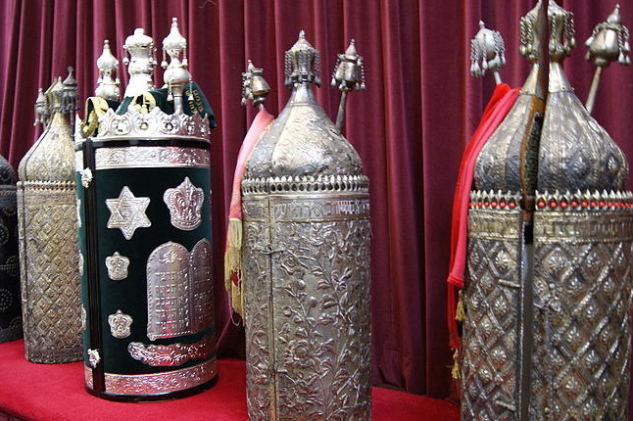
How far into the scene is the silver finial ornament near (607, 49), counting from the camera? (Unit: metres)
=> 1.597
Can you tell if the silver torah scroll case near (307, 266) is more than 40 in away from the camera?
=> Yep
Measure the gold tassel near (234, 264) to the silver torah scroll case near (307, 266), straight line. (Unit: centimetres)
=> 24.5
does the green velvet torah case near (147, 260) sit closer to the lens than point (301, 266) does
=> Nope
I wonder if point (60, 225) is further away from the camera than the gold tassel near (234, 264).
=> Yep
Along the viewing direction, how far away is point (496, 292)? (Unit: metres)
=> 1.603
